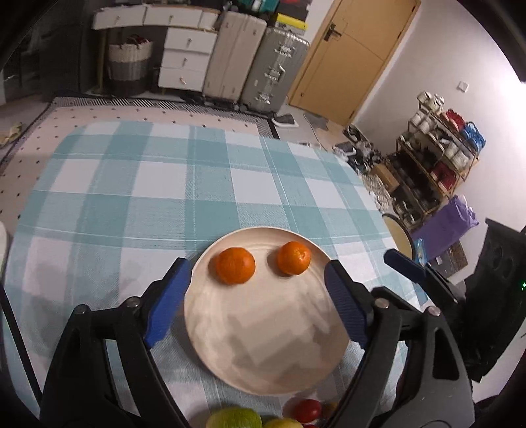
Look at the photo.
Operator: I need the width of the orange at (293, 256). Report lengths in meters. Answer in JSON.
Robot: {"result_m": 0.042}
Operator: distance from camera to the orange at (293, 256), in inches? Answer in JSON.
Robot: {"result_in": 9.4}
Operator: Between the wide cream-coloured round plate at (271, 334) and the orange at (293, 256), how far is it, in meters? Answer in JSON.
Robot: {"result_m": 0.099}
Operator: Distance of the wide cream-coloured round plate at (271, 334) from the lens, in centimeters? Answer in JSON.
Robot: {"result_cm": 19.7}
